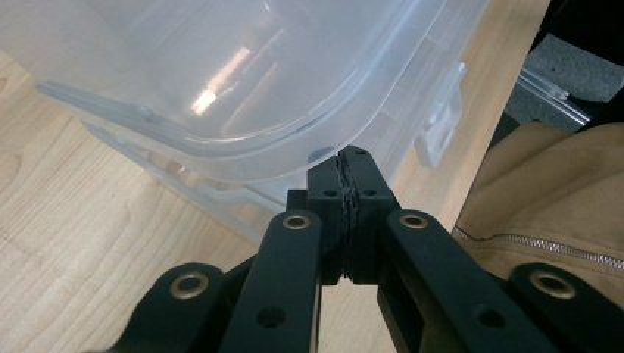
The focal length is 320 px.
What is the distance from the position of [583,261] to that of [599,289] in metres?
0.023

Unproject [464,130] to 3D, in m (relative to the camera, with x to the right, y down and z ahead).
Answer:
(0.162, -0.050, 0.340)

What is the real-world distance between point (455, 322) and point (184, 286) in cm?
4.7

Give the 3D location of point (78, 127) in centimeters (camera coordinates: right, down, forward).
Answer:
(-20.5, -4.4, 27.8)

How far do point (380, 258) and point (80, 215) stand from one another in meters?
0.269

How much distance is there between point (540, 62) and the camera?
4.149 ft

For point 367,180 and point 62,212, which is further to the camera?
point 62,212

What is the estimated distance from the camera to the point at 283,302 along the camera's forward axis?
0.174 feet

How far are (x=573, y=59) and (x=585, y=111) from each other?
0.816ft

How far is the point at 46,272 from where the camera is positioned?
240 mm

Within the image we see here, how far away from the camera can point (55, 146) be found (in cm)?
27.0

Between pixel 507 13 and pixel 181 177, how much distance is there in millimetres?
438

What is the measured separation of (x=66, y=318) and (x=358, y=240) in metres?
0.258

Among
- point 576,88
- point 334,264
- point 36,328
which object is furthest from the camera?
point 576,88

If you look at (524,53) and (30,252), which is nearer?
(30,252)

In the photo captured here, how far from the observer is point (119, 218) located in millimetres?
260

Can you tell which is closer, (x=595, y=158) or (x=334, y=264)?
(x=334, y=264)

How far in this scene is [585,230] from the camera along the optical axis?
0.838ft

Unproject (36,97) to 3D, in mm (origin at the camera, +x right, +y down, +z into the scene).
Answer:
(-243, -70, 280)

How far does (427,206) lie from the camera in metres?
0.306

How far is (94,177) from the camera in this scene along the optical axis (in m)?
0.267

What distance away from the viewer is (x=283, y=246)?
68 mm

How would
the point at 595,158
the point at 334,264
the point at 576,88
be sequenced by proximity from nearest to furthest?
the point at 334,264 < the point at 595,158 < the point at 576,88
